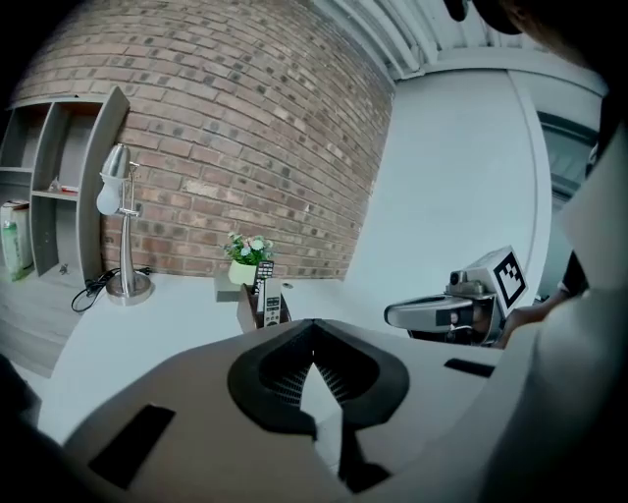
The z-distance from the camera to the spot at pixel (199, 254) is 0.51 m.
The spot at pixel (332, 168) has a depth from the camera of 0.76 m.
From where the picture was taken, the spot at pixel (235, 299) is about 0.47 m away.
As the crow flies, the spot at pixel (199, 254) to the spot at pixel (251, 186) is 0.35 m.
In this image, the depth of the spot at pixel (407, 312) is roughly 0.14 m.
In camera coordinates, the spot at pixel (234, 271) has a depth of 0.49 m.
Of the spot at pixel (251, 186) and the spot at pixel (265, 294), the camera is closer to the spot at pixel (265, 294).
